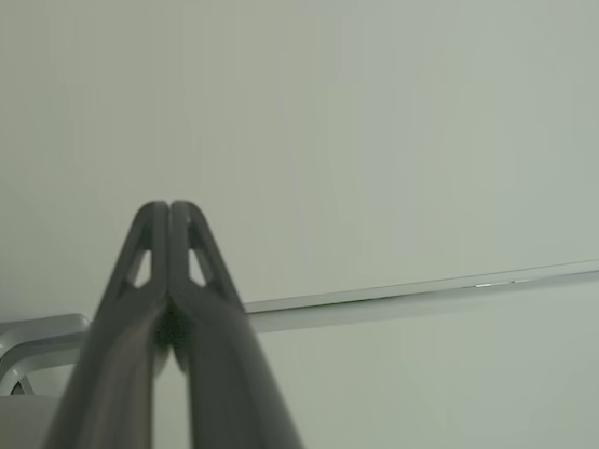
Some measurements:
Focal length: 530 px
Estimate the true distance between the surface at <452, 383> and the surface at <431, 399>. about 5.8cm
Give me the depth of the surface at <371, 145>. about 77.1cm
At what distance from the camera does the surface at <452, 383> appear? about 109.8cm
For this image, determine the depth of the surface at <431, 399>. about 112.3cm
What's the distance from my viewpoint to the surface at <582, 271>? about 97.0cm
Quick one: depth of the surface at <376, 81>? about 71.4cm
